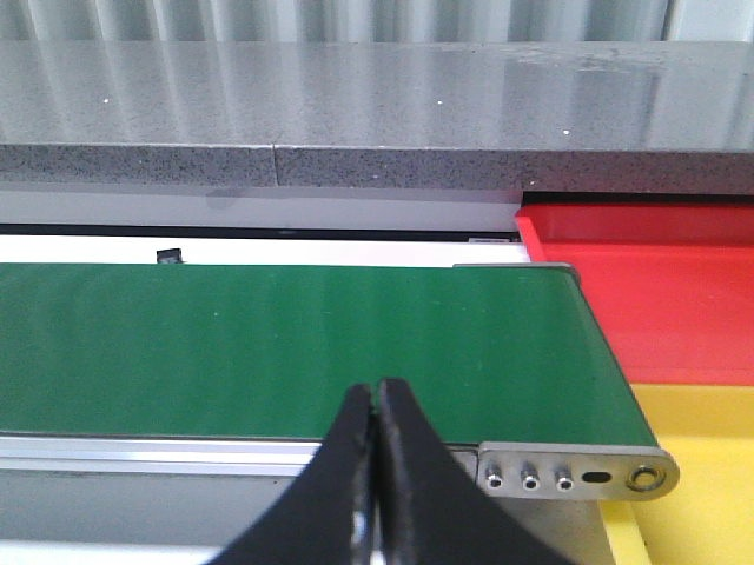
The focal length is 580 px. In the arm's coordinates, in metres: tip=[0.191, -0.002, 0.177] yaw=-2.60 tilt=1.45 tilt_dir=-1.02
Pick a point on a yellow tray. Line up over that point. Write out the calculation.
Yellow tray: pixel (700, 524)
Where the gripper would land: below the picture
Gap right in the picture ≈ 0.145 m
Gap up in the picture ≈ 0.108 m
Picture right, in the arm's axes = (cos(yaw), sin(yaw)) = (cos(-2.60), sin(-2.60)) = (-0.857, -0.516)
Picture up, in the arm's axes = (-sin(yaw), cos(yaw)) = (0.516, -0.857)
Move = gap right × picture right + gap up × picture up = 0.145 × (-0.857, -0.516) + 0.108 × (0.516, -0.857) = (-0.069, -0.167) m
Goal = tip + move = (0.191, -0.002) + (-0.069, -0.167) = (0.122, -0.169) m
Length of the move = √((-0.069)² + (-0.167)²) = 0.181 m
Lined up before moving (within 0.02 m)? 0.181 ≥ 0.02, so no
